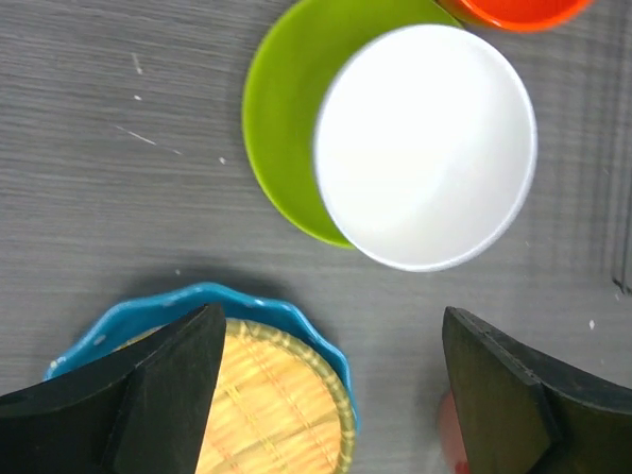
If the blue plate at pixel [143, 314] gets towed away from the middle of the image, which side goes last, right or left?
right
If the white bowl at pixel [425, 130] were shoved to the left across the picture, would it head toward the middle or the edge?
the middle
